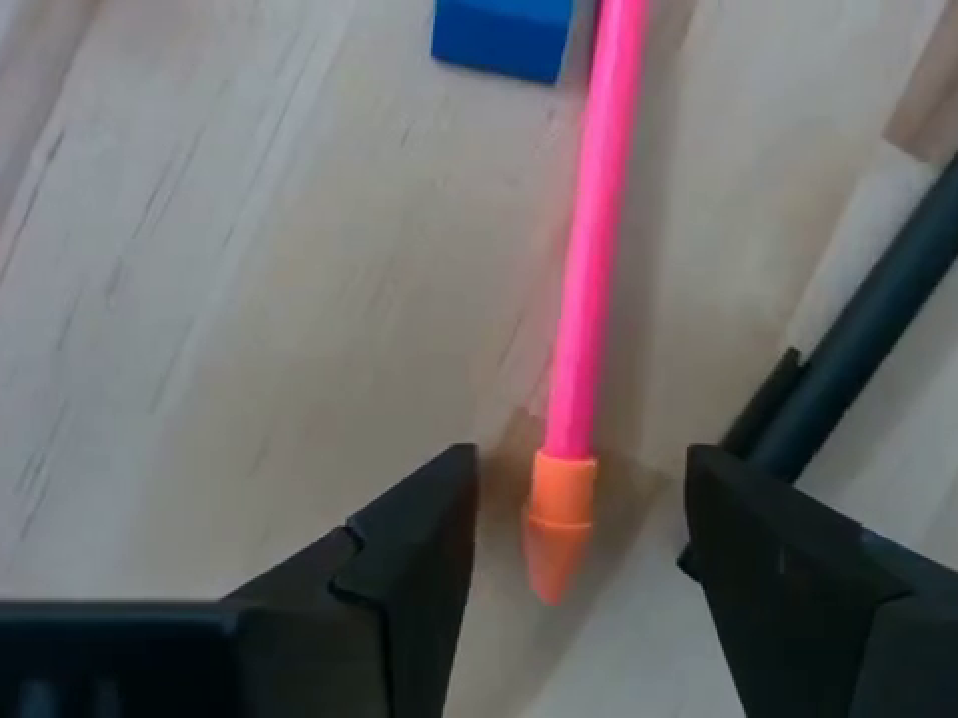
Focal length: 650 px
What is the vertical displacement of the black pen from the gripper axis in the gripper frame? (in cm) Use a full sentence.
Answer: The gripper's vertical error to the black pen, expressed in its own frame, is 3.8 cm up.
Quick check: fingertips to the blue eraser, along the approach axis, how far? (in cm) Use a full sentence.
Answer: The forward offset of the blue eraser from the gripper's fingertips along the gripper's pointing direction is 1.6 cm.
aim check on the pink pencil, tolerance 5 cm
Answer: Yes
